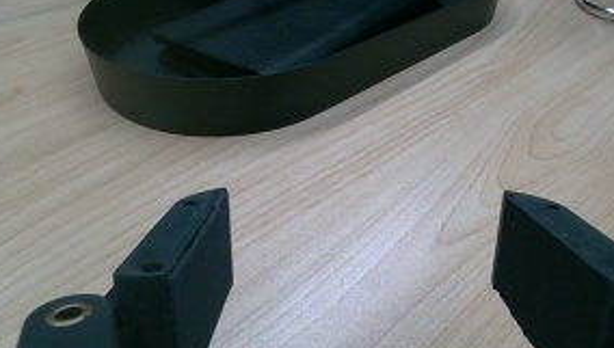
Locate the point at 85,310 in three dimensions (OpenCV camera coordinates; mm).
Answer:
(-32, 20, 67)

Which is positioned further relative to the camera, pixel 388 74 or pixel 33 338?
pixel 388 74

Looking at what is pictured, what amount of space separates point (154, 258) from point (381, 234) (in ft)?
0.391

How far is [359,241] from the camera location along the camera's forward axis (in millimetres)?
178

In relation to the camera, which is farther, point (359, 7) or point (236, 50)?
point (359, 7)

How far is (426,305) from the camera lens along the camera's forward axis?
6.14 inches

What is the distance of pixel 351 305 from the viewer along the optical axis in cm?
15.7

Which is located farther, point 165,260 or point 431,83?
point 431,83

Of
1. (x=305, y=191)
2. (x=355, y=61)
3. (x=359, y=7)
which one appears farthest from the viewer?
(x=359, y=7)

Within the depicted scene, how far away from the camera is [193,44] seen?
253 millimetres

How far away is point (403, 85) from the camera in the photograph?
0.866 ft

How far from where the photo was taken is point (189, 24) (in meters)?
0.271

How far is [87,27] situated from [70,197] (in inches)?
4.29

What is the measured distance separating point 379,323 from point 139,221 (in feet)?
0.331

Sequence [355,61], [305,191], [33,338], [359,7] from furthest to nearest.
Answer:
[359,7]
[355,61]
[305,191]
[33,338]

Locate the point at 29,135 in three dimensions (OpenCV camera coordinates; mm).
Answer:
(-133, -18, 228)

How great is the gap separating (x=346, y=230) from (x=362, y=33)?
0.138 m

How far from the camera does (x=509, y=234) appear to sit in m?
0.094

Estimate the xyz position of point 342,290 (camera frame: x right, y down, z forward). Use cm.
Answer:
(1.2, 4.1, 16.1)

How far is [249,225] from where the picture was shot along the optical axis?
184mm

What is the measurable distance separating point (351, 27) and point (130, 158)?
0.141 meters

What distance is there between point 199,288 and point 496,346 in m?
0.107

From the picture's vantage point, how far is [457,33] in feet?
0.974
